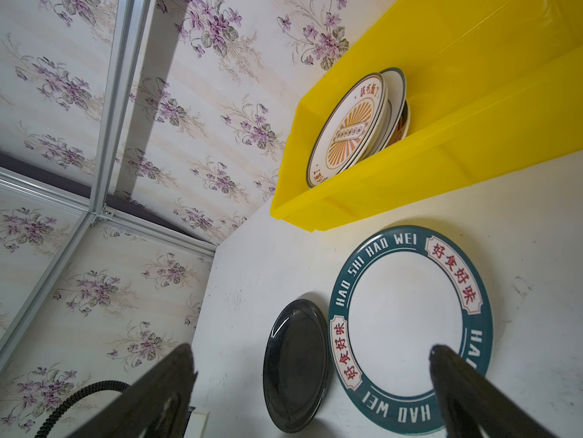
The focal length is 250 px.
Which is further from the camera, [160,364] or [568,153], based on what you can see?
[568,153]

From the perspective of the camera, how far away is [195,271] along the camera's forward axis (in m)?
0.93

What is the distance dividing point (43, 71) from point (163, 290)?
597mm

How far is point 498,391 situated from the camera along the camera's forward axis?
0.213 feet

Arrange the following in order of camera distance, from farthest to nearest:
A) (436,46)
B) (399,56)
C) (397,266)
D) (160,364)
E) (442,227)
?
(399,56) → (436,46) → (397,266) → (442,227) → (160,364)

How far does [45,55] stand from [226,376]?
0.71 m

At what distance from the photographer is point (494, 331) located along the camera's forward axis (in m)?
0.18

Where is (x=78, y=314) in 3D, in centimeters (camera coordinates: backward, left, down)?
(-71.0, 57.2, 24.2)

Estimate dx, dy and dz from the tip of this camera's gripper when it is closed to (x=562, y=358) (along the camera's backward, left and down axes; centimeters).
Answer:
(-5.1, -17.0, 3.5)

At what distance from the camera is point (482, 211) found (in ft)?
0.73

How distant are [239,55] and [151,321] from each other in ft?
2.46

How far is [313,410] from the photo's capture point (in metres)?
0.28

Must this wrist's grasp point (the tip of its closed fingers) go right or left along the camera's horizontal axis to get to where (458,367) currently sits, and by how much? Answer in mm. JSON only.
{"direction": "right", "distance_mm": 47}

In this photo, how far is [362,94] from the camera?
14.67 inches

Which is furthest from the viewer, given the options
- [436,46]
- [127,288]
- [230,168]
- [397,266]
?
[127,288]

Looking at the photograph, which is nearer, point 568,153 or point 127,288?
point 568,153

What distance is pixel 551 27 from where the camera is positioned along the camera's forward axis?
22.3cm

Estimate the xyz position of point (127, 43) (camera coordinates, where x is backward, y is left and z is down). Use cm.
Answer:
(-42.2, 26.7, -27.0)

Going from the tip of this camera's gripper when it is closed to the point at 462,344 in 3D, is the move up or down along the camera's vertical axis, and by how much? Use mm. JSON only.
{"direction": "down", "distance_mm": 46}

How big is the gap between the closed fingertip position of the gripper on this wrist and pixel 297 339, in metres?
0.29

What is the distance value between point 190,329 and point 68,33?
0.76m

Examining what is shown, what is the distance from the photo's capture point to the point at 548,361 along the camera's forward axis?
0.15m

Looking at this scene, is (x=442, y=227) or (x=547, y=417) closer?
(x=547, y=417)

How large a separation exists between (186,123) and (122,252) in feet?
1.56

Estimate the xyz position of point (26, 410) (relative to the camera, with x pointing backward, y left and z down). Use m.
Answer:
(-0.598, 0.589, 0.400)

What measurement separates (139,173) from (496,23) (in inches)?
34.15

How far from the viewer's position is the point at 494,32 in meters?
0.28
